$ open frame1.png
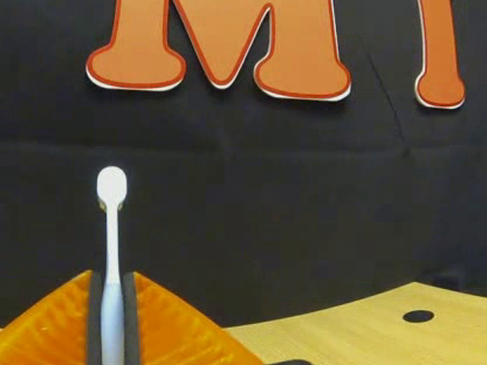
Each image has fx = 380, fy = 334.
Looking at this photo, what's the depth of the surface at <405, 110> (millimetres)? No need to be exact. 640 mm
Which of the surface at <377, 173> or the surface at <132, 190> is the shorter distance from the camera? the surface at <132, 190>
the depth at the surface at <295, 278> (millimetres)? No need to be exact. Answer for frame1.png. 619 mm
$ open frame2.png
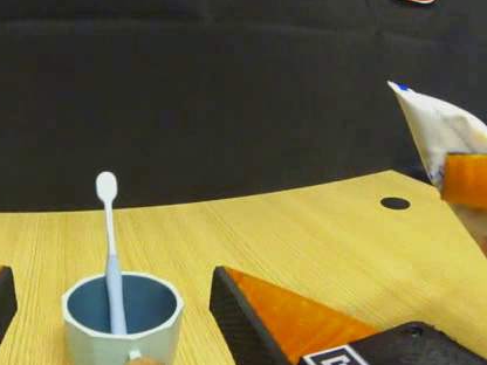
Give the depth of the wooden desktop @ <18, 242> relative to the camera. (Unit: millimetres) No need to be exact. 446 mm
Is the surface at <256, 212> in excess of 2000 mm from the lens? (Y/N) N
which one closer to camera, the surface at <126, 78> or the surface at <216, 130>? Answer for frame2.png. the surface at <126, 78>
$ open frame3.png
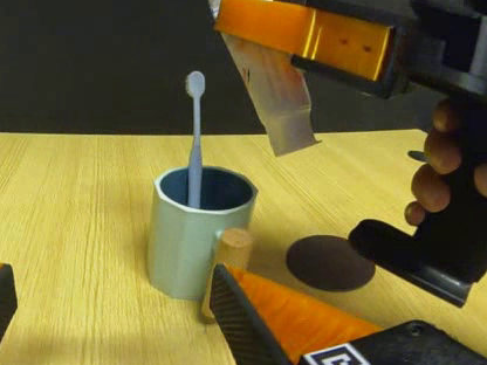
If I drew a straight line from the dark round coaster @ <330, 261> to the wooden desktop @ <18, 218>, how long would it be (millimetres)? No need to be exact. 341 mm
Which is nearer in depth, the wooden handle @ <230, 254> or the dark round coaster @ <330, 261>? the wooden handle
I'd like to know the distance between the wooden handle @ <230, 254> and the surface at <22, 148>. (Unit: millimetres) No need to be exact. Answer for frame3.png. 439 mm
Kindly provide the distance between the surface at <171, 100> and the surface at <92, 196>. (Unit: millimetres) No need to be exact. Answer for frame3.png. 268 mm
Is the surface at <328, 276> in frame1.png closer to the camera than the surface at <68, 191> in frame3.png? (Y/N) N
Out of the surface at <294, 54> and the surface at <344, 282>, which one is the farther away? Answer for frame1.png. the surface at <344, 282>
